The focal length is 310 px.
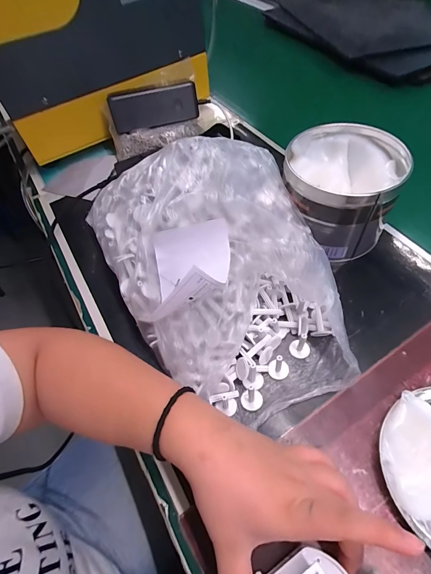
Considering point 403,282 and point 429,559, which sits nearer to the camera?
point 429,559

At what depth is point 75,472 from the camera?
41.8 centimetres

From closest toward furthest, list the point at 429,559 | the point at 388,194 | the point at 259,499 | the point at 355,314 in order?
1. the point at 259,499
2. the point at 429,559
3. the point at 388,194
4. the point at 355,314

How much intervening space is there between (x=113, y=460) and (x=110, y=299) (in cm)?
22.3

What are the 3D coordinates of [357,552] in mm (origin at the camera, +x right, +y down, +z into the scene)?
(94, 176, 208)

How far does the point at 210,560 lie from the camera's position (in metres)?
0.234

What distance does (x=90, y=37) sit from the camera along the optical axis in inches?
19.30

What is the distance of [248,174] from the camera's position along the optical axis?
0.326 meters

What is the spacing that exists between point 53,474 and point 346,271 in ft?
1.516

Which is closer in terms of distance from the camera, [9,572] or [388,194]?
[9,572]

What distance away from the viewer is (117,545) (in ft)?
1.222

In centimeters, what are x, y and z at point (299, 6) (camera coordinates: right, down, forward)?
(23.7, -79.5, 88.7)

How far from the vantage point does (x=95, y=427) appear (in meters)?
0.256

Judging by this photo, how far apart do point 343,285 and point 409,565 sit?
0.242 meters

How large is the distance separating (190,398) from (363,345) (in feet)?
0.610

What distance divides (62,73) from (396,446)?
2.485 ft

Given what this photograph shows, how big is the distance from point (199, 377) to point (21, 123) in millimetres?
458

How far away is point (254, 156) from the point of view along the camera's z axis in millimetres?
347

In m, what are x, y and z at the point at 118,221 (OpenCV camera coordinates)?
(-0.103, -0.070, 0.335)

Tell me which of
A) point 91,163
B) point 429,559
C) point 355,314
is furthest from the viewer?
point 91,163

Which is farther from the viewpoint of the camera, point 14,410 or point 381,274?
point 381,274

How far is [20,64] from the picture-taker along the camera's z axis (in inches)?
22.83

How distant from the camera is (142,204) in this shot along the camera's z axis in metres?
0.321
